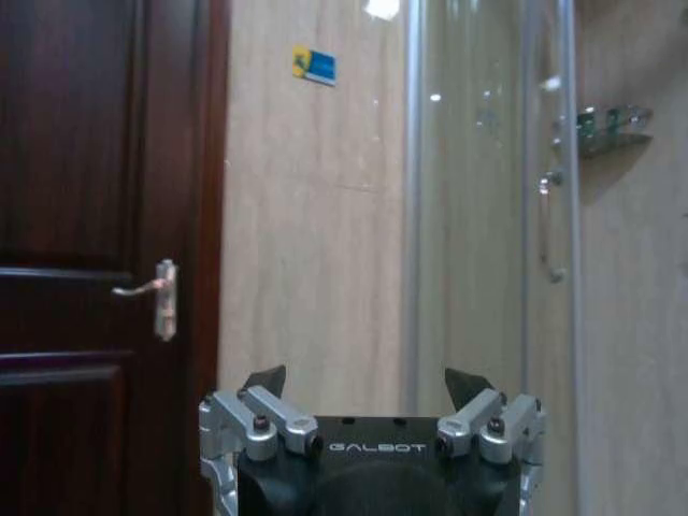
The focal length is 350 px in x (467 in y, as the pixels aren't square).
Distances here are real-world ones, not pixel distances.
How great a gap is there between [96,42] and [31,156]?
243 millimetres

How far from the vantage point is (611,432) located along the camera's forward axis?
1.252m

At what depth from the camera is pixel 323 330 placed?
0.913 meters

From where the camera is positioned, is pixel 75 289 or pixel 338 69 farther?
pixel 338 69

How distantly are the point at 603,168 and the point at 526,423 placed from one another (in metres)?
1.536

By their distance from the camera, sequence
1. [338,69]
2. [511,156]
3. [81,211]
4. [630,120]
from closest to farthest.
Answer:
[511,156], [81,211], [338,69], [630,120]

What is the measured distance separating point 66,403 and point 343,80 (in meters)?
0.892

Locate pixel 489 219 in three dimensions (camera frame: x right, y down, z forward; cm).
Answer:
(31.5, -6.8, 78.6)

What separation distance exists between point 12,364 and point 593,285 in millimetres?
1769

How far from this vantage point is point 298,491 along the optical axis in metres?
0.116

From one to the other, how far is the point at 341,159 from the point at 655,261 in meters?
1.099

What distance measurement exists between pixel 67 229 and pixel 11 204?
10.2 cm

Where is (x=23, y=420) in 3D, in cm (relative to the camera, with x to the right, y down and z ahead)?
(-69.5, 25.8, 74.0)

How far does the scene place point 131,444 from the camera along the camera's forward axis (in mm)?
816

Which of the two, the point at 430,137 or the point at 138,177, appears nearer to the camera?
the point at 138,177

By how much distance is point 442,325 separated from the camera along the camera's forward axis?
38.42 inches

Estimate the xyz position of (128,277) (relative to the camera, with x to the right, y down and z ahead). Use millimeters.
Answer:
(-526, 32, 826)

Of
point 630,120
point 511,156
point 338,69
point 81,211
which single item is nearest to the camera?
point 511,156

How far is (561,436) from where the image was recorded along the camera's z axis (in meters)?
0.626

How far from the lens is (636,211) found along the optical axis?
48.69 inches

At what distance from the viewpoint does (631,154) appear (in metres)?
1.261

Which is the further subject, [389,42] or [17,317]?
[389,42]

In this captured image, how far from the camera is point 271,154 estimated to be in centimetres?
88.1
